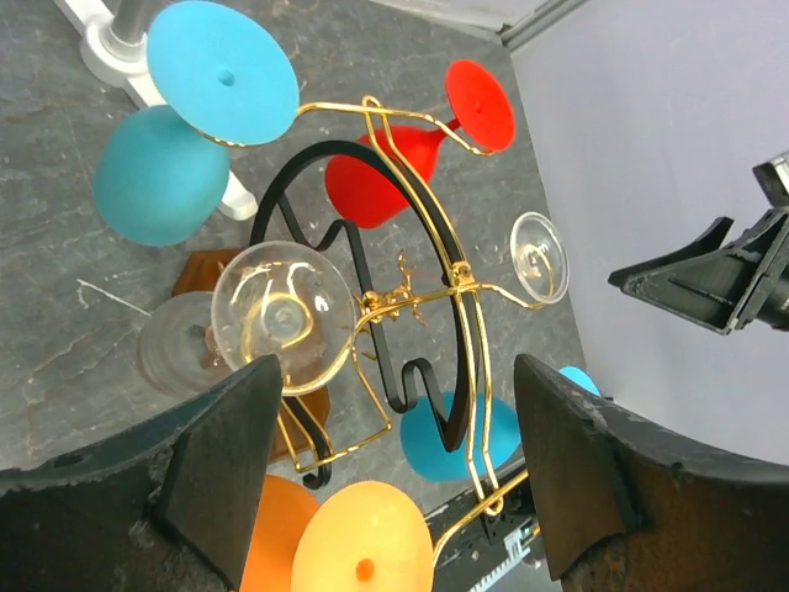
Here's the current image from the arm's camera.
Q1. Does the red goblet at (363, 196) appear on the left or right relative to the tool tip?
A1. Left

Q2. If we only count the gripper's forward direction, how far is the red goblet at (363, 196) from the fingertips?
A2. 27.3 centimeters

